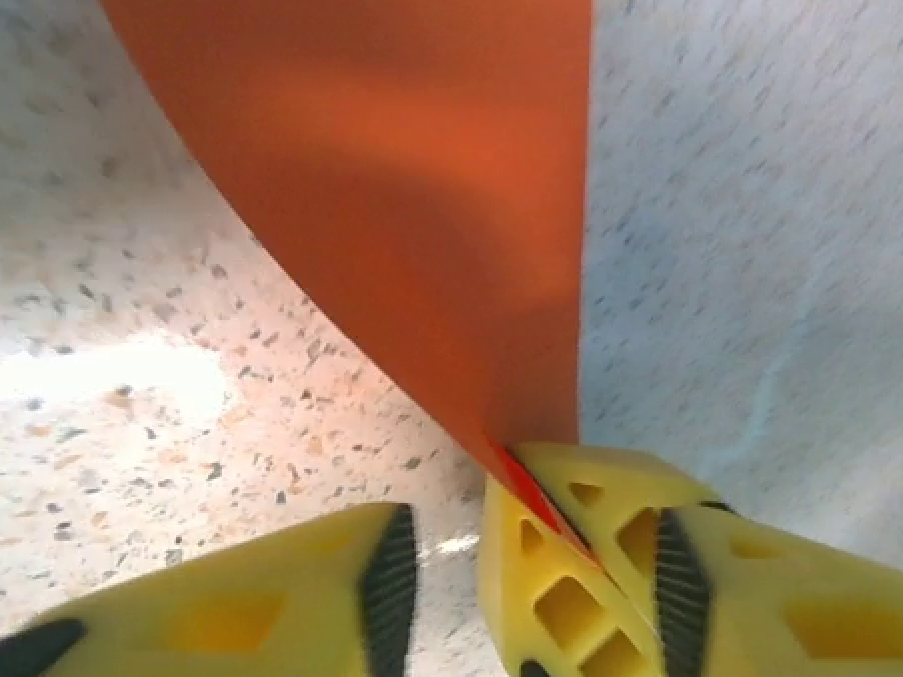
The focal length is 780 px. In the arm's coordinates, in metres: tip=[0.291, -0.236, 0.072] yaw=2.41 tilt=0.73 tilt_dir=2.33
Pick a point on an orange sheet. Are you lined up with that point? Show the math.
Orange sheet: pixel (368, 70)
Where the gripper would land if it went straight down: (288, 311)
Offset right in the image ≈ 0.020 m
Offset up in the image ≈ 0.039 m
Image right, in the arm's axes = (cos(yaw), sin(yaw)) = (cos(2.41), sin(2.41)) = (-0.744, 0.668)
Image up, in the arm's axes = (-sin(yaw), cos(yaw)) = (-0.668, -0.744)
Move = offset right × image right + offset up × image up = 0.020 × (-0.744, 0.668) + 0.039 × (-0.668, -0.744) = (-0.041, -0.016) m
New position = tip + move = (0.291, -0.236) + (-0.041, -0.016) = (0.250, -0.252) m
Distance to move = √((-0.041)² + (-0.016)²) = 0.044 m
Lined up (within 0.02 m)? 0.044 ≥ 0.02, so no
